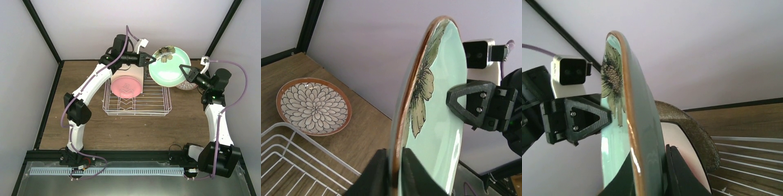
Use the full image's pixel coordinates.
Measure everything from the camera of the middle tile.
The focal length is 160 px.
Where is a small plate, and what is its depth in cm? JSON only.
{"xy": [312, 106], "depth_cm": 48.5}
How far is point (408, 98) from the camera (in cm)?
8.1
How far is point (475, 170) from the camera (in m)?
0.782
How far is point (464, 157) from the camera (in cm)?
75.7
